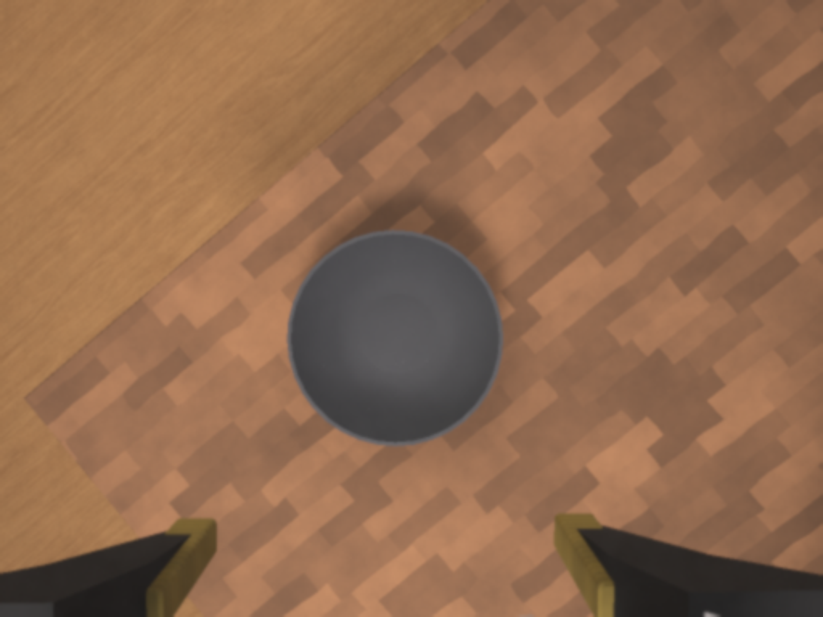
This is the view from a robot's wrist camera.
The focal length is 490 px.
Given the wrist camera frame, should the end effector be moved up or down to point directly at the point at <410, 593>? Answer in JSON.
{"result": "down"}
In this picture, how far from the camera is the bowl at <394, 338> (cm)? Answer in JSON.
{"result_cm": 41.6}
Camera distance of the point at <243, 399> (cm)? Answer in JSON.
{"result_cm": 42.6}
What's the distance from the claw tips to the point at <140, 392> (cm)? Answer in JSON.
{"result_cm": 39.8}
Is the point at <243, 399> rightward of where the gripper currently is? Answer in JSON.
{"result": false}
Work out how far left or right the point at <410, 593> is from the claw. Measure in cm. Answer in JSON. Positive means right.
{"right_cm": 1.1}
